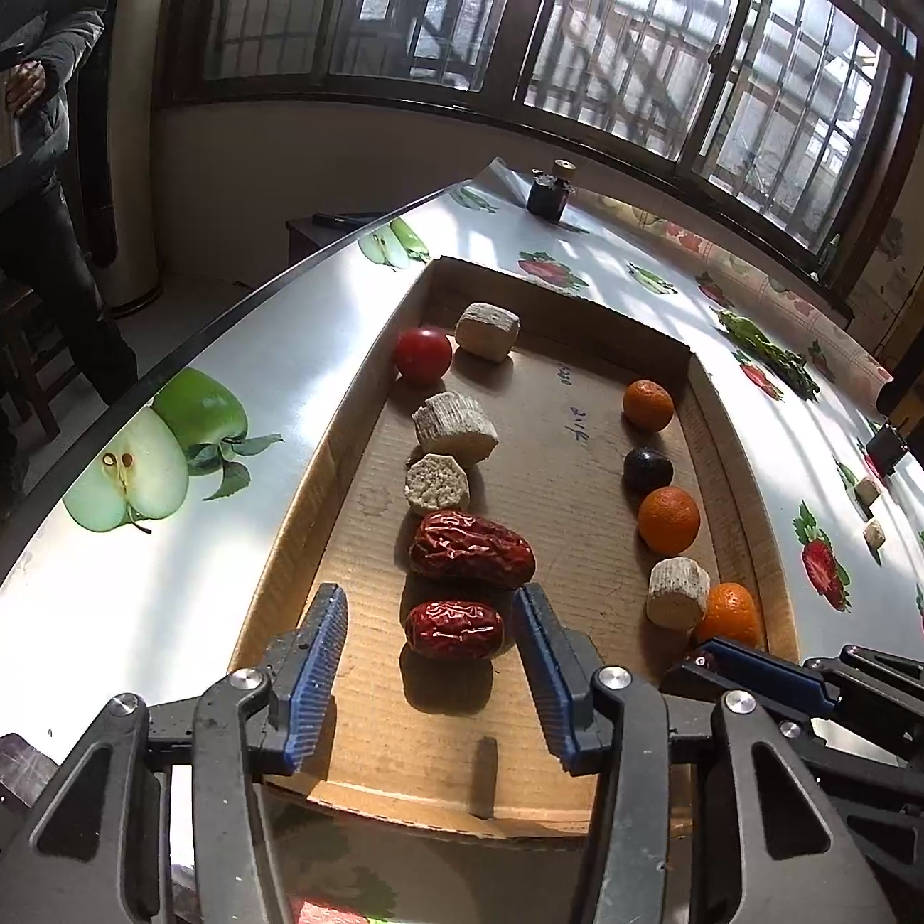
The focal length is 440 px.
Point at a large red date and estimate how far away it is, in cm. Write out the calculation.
Position in the image: (473, 548)
Edge pixels: (412, 541), (533, 557)
Size in the image = sqrt((533 - 412)^2 + (557 - 541)^2) = 122 px
Physical size: about 4.3 cm
Distance from the camera = focal length * physical size / size in the image = 440 * 4.3 / 122 = 15.5 cm
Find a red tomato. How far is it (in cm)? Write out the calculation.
Position in the image: (424, 354)
Edge pixels: (422, 328), (422, 388)
Size in the image = 388 - 328 = 60 px
Physical size: about 3.1 cm
Distance from the camera = focal length * physical size / size in the image = 440 * 3.1 / 60 = 22.7 cm
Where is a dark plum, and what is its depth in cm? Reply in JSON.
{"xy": [648, 470], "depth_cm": 19.9}
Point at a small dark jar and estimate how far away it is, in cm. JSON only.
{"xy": [551, 192], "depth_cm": 51.6}
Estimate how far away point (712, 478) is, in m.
0.22
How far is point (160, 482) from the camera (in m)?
0.15
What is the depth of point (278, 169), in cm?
116.5
